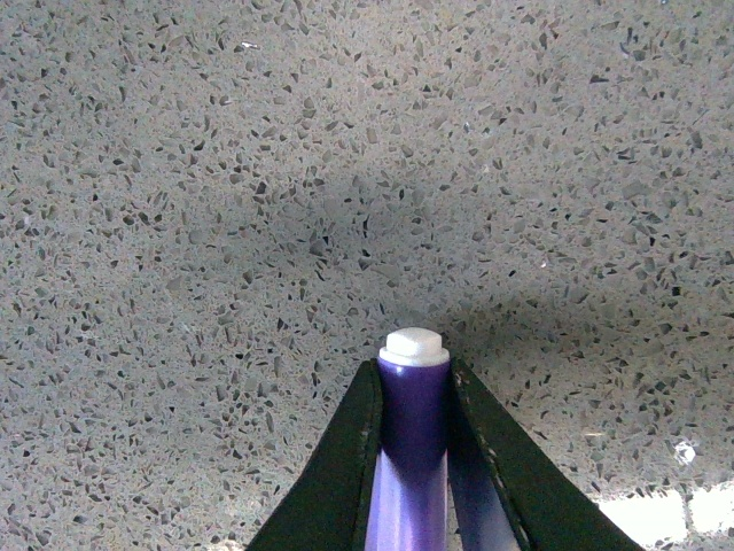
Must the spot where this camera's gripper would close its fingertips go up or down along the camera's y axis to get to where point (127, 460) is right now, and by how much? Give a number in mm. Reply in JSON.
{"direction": "down", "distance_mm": 24}

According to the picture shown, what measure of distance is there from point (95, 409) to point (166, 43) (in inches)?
3.63

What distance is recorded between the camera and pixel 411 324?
4.19 inches

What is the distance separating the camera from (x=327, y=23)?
0.105m

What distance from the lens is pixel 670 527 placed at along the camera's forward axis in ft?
0.342

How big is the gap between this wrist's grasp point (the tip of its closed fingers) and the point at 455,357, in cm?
1.3

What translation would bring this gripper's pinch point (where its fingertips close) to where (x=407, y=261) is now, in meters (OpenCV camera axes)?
(0.001, -0.026, 0.004)

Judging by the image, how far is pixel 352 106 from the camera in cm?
10.6

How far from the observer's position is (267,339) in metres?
0.110

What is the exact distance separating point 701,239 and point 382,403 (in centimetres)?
8.0

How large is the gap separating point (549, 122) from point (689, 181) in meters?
0.033

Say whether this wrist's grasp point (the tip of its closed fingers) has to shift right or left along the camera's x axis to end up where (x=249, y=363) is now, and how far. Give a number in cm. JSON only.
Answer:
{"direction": "left", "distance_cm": 3.7}

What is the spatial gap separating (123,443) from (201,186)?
0.221ft

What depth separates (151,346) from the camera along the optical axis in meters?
0.113

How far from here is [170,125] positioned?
0.360ft

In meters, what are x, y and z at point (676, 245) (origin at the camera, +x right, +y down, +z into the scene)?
(0.069, -0.008, 0.101)

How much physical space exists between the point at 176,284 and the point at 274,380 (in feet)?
0.110

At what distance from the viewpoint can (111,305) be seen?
0.113 metres

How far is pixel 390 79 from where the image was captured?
4.11 inches

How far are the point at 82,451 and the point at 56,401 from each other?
1.4 cm

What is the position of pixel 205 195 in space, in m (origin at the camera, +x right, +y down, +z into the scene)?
(-0.039, -0.021, 0.110)

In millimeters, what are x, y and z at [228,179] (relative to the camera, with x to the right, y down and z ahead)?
(-33, -24, 109)
